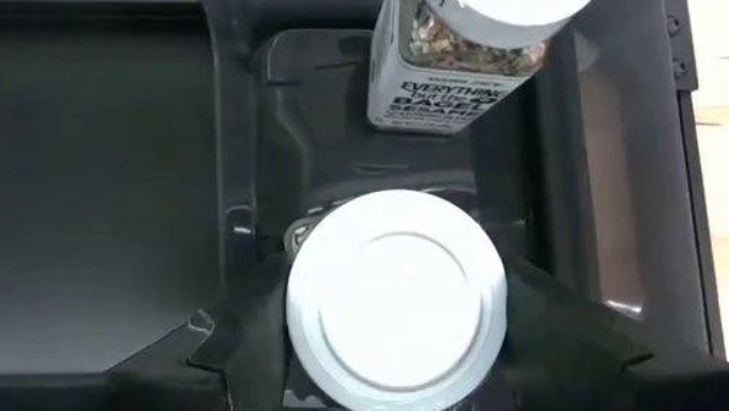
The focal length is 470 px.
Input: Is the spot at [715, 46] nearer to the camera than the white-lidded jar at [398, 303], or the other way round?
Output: white-lidded jar at [398, 303]
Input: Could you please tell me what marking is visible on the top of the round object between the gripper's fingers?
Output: A circular ring
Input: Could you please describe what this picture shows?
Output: A round white lid or white-topped object sits between two black gripper fingers, with a white-topped seasoning jar behind it in a dark, divided tray.
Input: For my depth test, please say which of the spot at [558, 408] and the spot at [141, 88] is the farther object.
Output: spot at [141, 88]
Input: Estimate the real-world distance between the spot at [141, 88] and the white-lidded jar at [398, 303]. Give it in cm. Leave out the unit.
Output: 16.5
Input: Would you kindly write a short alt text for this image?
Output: Black gripper fingers around a round white object near a jar of seasoning.
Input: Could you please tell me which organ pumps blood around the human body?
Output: The heart
